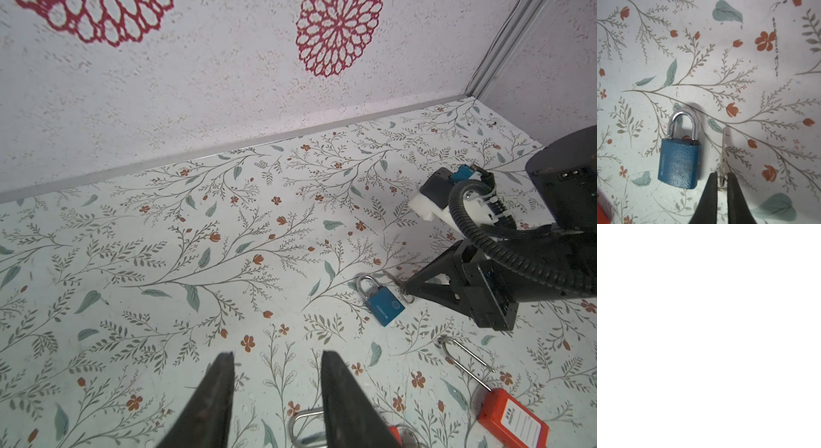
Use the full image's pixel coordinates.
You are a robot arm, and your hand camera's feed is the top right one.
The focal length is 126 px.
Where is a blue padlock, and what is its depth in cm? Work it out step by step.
Location: (680, 162)
Endpoints: (661, 146), (701, 150)
Size in pixels = √((701 - 661)² + (150 - 146)²) = 40 px
Actual size ≈ 3.7 cm
Depth = focal length × actual size / size in pixels = 126 × 3.7 / 40 = 11.7 cm
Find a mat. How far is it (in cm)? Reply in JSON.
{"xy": [816, 58], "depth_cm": 9.4}
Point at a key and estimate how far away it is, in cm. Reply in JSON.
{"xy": [724, 141], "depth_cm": 11.1}
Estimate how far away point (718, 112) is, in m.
0.114
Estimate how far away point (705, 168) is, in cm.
11.5
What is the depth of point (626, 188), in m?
0.139
